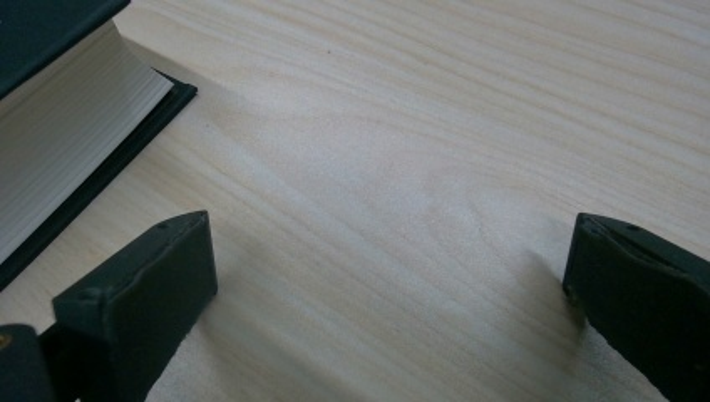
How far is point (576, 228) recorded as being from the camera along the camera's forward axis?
0.263ft

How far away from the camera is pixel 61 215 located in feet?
0.34

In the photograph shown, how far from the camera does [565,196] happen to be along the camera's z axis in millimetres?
108

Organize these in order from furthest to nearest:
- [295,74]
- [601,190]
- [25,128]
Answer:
[295,74] → [601,190] → [25,128]

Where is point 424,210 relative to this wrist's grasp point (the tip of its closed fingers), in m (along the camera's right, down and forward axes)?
(0.012, -0.004, -0.006)

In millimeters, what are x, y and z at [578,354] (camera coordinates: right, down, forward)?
(55, 38, 89)

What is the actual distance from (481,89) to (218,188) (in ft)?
0.31

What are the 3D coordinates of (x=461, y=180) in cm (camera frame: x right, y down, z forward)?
(3.2, -0.6, 11.1)

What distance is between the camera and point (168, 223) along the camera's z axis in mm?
75

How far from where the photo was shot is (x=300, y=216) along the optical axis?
106 millimetres

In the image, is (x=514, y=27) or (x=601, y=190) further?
(x=514, y=27)

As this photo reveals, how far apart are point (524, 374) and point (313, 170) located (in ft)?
0.26

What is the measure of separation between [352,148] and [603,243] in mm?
71

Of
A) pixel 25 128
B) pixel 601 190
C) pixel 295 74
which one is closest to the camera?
pixel 25 128

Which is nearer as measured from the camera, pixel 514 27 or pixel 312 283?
pixel 312 283

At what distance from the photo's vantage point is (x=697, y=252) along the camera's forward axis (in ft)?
0.33

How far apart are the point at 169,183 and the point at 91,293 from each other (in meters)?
0.06

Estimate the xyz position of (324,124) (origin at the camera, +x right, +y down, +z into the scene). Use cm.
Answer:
(-1.0, -2.5, 12.0)

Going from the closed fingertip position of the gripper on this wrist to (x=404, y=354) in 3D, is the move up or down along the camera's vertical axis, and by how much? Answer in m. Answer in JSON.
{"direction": "down", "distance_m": 0.031}

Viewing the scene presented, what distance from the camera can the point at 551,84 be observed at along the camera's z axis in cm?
12.7

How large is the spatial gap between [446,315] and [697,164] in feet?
0.31

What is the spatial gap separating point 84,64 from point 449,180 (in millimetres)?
104

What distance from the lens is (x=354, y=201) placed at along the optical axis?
108mm

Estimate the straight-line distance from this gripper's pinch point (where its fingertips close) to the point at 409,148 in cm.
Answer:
2.5

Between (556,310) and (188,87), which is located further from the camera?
(188,87)

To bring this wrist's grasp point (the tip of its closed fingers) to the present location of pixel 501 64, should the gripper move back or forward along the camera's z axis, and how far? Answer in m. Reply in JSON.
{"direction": "forward", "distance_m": 0.019}

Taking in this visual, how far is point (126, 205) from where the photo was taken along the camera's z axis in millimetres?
108
